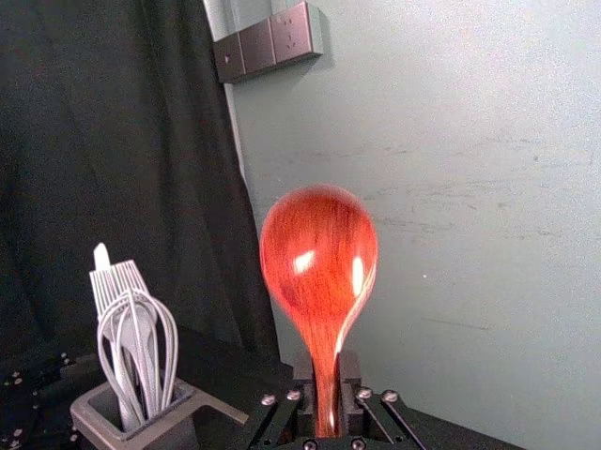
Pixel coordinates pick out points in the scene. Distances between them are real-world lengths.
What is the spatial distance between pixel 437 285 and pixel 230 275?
1.607 ft

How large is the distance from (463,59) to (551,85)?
0.13 meters

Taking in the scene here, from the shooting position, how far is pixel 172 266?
34.53 inches

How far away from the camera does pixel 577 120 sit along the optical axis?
50.2 cm

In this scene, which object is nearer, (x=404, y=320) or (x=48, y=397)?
(x=48, y=397)

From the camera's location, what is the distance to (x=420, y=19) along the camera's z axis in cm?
58.7

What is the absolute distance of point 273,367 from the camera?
552 mm

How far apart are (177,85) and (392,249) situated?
58.8 centimetres

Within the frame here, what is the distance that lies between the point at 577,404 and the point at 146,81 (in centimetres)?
100.4

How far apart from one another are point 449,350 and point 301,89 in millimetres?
594

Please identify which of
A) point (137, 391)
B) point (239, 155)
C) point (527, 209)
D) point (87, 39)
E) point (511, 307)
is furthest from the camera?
point (239, 155)

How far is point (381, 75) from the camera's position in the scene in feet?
2.13

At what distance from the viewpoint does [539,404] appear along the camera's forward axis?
24.93 inches

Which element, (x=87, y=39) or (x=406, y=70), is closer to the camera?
(x=406, y=70)

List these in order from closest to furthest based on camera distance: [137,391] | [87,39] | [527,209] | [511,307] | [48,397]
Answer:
[137,391] < [48,397] < [527,209] < [511,307] < [87,39]

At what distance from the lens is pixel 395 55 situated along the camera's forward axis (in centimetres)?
62.5

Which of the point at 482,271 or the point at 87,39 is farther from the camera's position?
the point at 87,39

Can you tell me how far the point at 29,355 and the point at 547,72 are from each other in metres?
0.98

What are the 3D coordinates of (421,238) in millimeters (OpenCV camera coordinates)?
(224, 24, 683)

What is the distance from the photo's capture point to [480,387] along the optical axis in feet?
2.26

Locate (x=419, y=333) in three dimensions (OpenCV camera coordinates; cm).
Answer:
(23.9, 21.6, 73.9)

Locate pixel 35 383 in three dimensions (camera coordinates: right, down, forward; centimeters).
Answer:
(-25.8, 15.4, 35.7)

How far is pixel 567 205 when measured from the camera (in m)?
0.53
